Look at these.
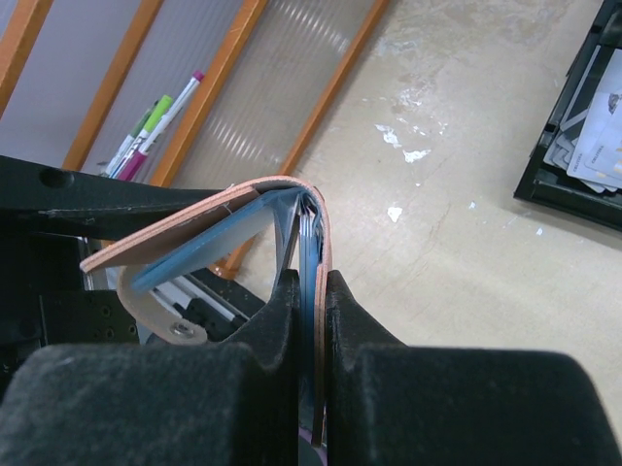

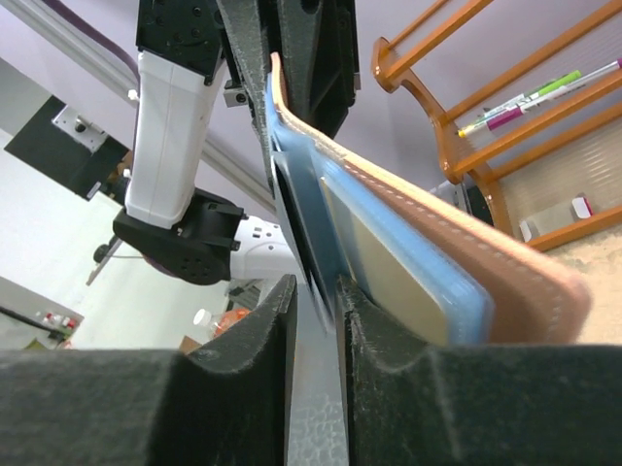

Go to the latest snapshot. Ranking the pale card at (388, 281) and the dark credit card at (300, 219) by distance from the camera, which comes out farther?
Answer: dark credit card
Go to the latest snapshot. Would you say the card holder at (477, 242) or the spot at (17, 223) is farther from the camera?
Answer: spot at (17, 223)
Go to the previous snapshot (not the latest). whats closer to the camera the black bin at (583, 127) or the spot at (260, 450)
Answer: spot at (260, 450)
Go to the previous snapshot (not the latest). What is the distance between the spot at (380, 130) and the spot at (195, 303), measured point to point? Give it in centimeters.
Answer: 33.9
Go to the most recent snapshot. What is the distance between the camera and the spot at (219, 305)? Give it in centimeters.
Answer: 283.8
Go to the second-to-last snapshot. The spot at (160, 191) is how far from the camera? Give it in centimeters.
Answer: 14.9
